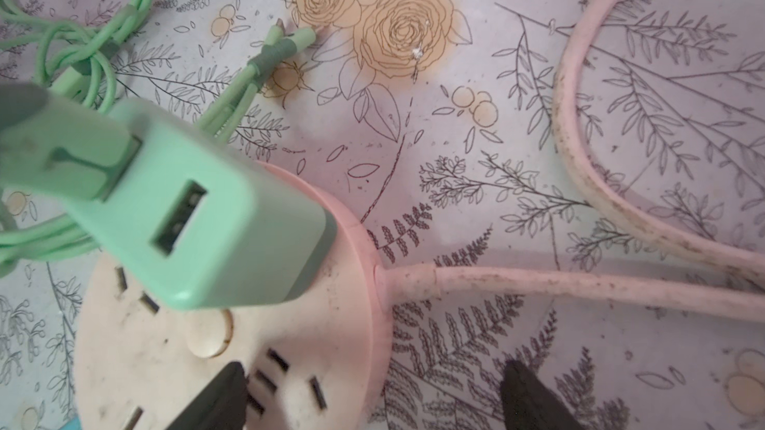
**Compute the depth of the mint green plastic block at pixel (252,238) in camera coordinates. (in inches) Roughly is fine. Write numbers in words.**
three inches

